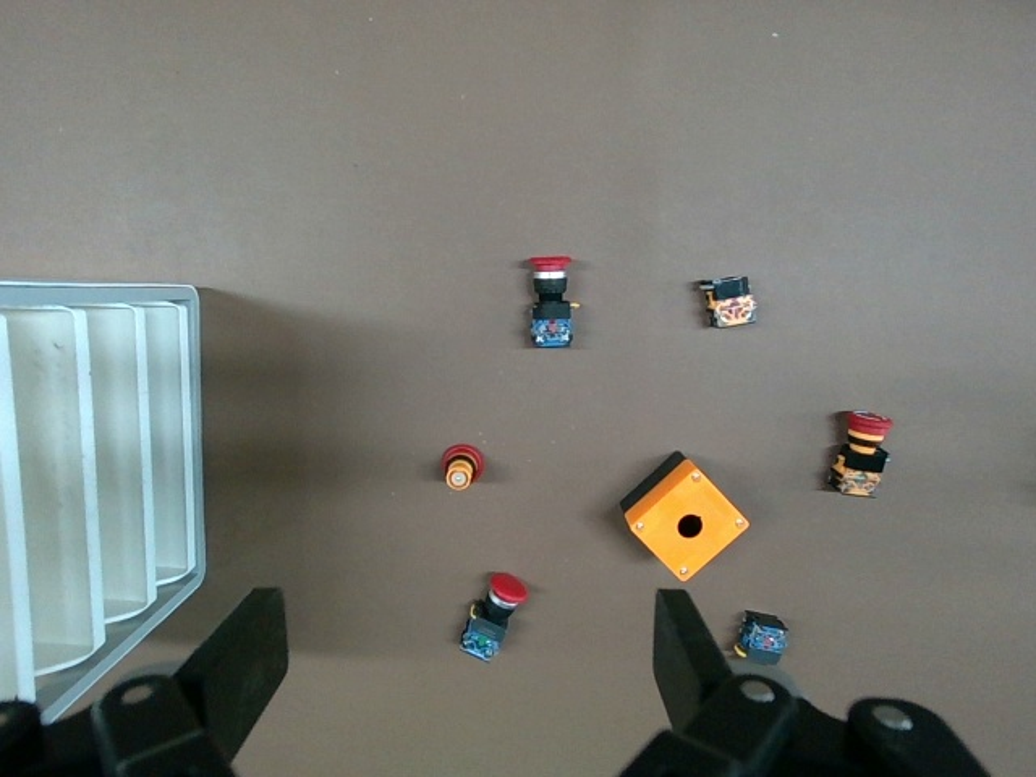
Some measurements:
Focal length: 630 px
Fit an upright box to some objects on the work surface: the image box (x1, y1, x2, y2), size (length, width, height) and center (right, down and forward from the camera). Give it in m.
- small orange black block: [699, 275, 758, 329], [0.044, 0.039, 0.028], [0.184, -0.077, 0.552] m
- small orange black block: [442, 444, 484, 490], [0.036, 0.026, 0.046], [-0.050, 0.070, 0.567] m

